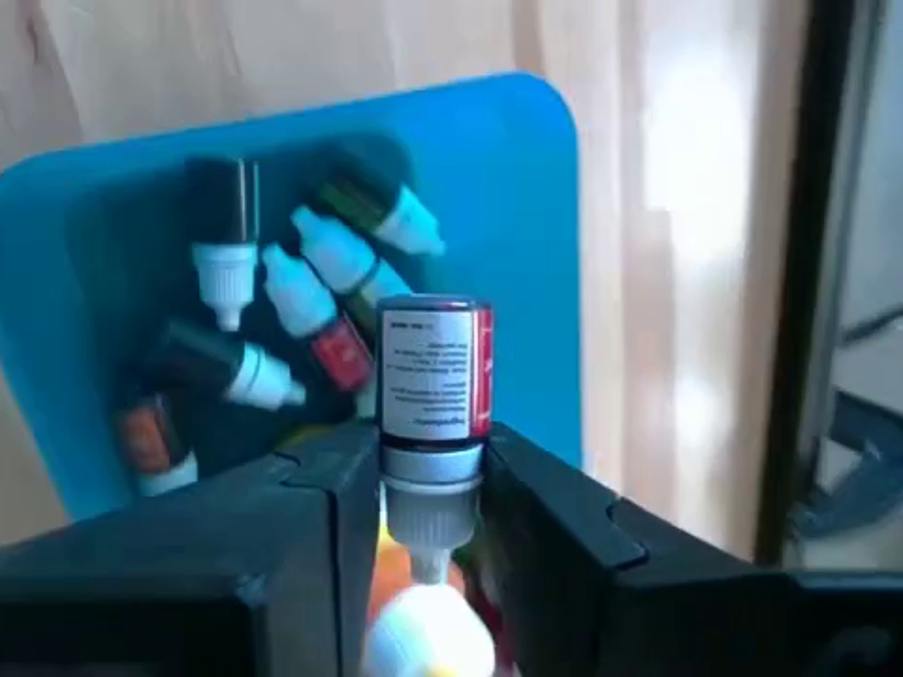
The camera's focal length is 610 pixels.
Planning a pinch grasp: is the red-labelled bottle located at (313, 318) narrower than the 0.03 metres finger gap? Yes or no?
yes
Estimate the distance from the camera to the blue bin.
approximately 0.159 metres
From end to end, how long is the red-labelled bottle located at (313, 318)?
approximately 0.047 metres
